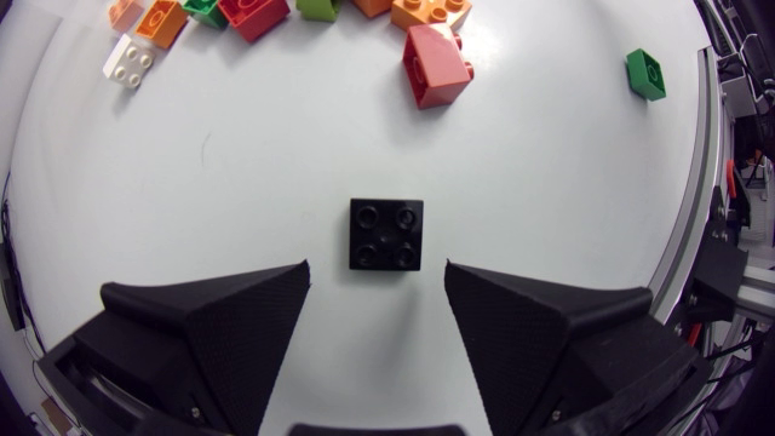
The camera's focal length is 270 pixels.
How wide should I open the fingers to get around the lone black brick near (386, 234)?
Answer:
Approx. 3.1 cm
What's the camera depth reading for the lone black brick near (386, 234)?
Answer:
Approx. 11.7 cm
